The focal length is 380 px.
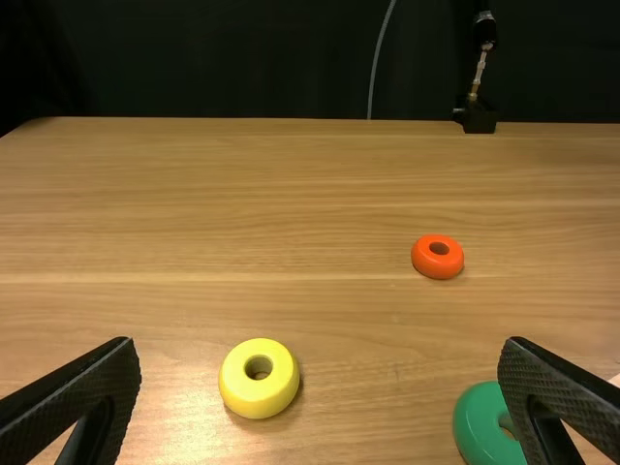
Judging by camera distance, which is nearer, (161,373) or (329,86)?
(161,373)

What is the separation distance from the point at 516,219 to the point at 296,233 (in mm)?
228

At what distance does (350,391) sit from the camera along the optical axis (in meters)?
0.237

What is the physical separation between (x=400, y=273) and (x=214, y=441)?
0.189m

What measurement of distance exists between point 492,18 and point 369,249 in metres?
0.421

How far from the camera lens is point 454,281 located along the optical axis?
1.037 feet

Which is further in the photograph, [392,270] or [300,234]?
[300,234]

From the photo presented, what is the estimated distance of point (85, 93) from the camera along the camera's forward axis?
65.5 centimetres

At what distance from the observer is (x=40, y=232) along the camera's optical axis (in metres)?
0.354

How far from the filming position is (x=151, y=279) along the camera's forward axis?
1.019 ft

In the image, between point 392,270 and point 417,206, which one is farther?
point 417,206

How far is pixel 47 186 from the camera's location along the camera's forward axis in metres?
0.420

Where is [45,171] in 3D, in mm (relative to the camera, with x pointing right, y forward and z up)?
(-319, 446, 70)

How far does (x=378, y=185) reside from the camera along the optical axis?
437 mm

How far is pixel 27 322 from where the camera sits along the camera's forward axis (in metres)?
0.273

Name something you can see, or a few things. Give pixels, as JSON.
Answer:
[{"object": "yellow ring", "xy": [259, 393]}, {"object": "orange ring", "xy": [438, 268]}]

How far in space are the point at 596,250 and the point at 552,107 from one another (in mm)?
449

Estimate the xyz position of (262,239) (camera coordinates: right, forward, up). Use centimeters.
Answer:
(-4.8, 35.4, -0.9)
